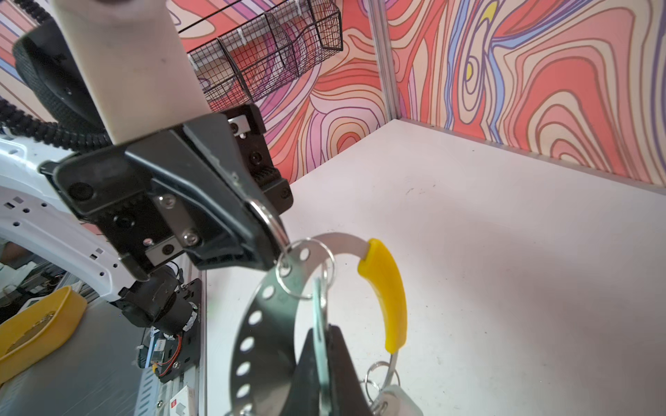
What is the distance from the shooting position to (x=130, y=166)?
0.340ft

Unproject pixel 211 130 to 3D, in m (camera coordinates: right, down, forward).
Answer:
(-0.049, -0.033, 0.106)

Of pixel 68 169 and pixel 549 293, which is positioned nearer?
pixel 68 169

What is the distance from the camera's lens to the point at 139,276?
12.6 cm

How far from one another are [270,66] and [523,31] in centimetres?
52.7

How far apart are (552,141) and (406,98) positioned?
40.1 centimetres

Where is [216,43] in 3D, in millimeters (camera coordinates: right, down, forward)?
(-236, -351, 535)

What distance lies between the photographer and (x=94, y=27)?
0.09 metres

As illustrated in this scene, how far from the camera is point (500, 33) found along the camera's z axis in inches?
17.50

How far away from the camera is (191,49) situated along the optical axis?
536 millimetres

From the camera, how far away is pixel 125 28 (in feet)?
0.32

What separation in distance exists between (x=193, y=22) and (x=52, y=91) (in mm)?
515

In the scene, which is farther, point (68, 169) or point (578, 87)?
point (578, 87)

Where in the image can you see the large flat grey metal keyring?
(263, 346)

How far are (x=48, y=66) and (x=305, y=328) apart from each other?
0.39 metres

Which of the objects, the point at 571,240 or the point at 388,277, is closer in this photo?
the point at 388,277

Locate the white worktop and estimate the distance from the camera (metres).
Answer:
[505, 252], 0.348 metres

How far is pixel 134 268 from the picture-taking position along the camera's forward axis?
0.12 meters

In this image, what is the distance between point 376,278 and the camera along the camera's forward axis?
4.45 inches
